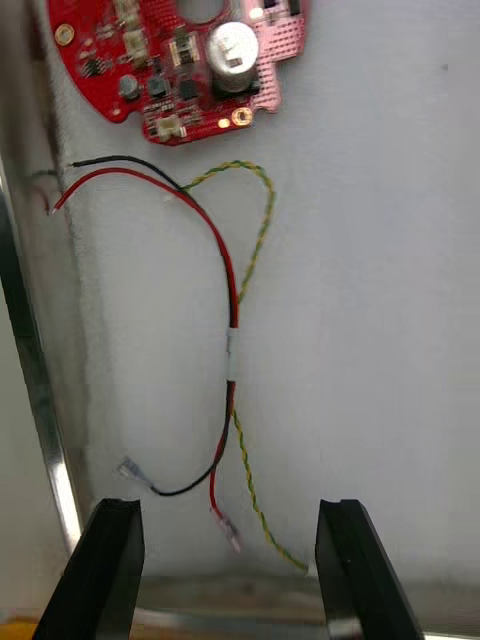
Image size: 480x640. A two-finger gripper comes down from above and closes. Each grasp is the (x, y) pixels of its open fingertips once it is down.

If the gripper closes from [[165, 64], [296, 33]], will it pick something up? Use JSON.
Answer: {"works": true}

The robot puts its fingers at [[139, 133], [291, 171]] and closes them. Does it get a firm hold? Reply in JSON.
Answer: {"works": false, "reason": "misses"}

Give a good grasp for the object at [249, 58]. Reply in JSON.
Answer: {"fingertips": [[179, 71], [288, 64]]}

